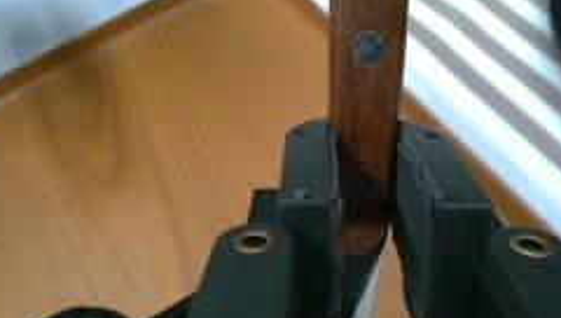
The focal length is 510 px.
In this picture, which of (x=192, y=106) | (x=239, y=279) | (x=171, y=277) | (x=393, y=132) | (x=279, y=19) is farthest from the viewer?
(x=279, y=19)

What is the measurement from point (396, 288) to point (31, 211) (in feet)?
0.60

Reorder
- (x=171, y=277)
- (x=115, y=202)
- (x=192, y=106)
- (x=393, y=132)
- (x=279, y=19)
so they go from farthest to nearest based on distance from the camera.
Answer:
1. (x=279, y=19)
2. (x=192, y=106)
3. (x=115, y=202)
4. (x=171, y=277)
5. (x=393, y=132)

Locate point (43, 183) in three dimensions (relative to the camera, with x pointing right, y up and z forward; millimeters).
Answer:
(-123, -12, 273)

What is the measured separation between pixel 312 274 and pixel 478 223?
0.03 meters

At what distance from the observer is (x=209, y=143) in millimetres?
263

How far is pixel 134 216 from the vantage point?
250 mm

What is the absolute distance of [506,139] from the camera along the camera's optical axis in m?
0.23

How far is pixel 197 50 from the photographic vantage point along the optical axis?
0.992 ft

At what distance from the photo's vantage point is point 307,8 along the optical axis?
294 millimetres

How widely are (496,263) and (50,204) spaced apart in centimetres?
24.5

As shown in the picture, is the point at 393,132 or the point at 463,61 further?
the point at 463,61

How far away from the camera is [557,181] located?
0.708 feet

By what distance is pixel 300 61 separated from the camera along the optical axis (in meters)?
0.28

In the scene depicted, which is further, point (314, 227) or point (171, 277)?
point (171, 277)

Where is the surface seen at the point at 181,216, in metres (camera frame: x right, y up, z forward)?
(-0.046, -0.027, 0.244)

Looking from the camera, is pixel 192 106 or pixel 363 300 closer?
pixel 363 300

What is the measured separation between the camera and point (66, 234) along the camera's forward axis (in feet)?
0.83

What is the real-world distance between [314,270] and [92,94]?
25.7 centimetres

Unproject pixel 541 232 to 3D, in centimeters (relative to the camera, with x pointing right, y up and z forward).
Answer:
(3.7, -1.0, 7.0)

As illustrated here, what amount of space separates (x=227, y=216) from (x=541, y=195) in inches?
5.49

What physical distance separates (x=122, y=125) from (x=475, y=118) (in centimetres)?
18.6

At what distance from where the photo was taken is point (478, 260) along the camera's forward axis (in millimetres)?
74
